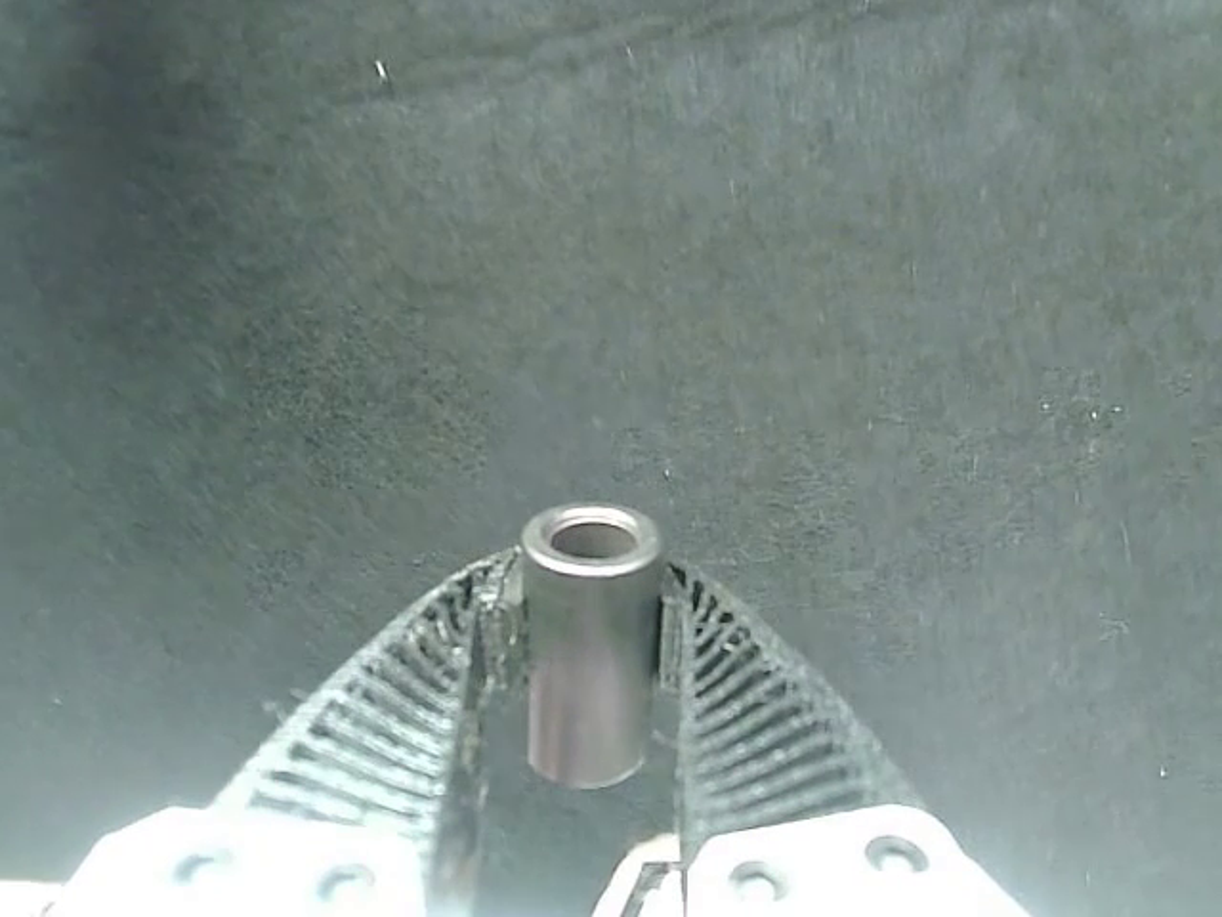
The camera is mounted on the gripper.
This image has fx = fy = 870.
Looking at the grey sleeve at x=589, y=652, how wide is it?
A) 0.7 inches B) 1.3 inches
A)

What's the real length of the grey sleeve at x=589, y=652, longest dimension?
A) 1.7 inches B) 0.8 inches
A)

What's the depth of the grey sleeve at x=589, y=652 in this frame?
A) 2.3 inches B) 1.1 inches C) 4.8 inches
C)

